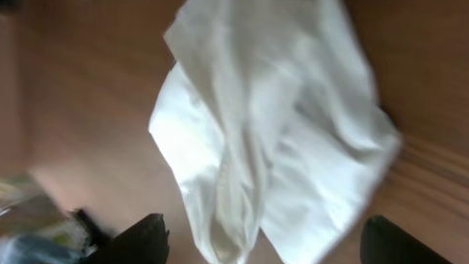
(1) Which side of the fingers is the white cloth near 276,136 on, and how far over?
Solution: 0.8 centimeters right
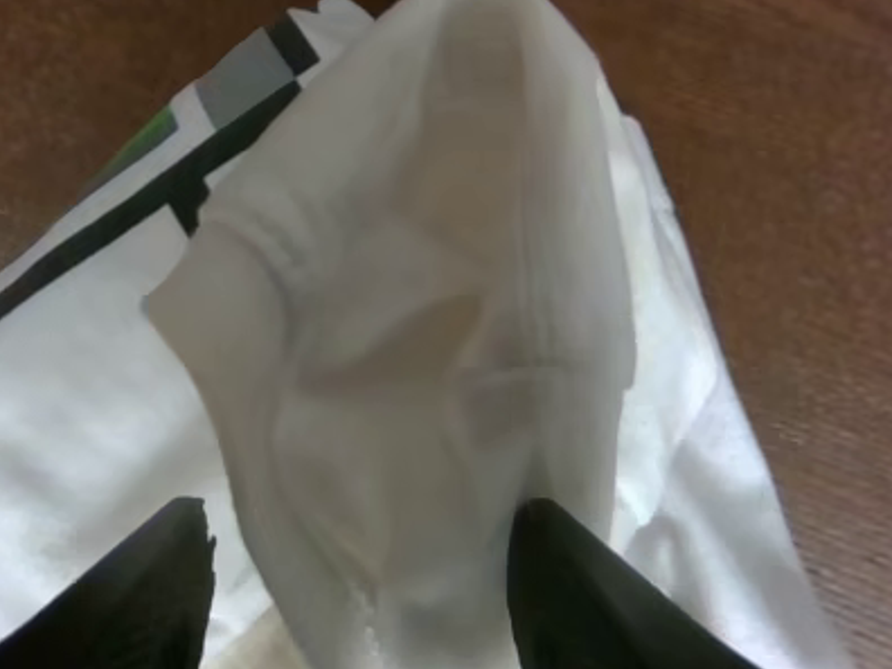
(2) Which side of the fingers is the white cloth near 438,345 on, and how far over?
Solution: 1.1 centimeters right
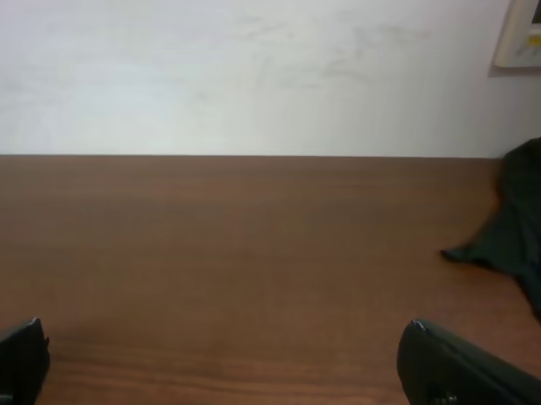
(3) Which side of the fingers is the dark cloth near 535,243 on, and how far over?
Solution: 31.1 centimeters right
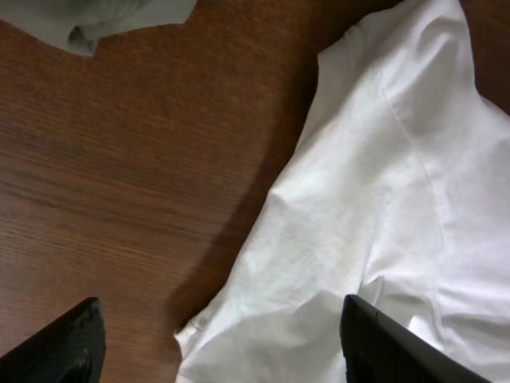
(4) Which side of the fingers is the white cloth near 411,218 on, and how far over?
Solution: 9.8 centimeters right
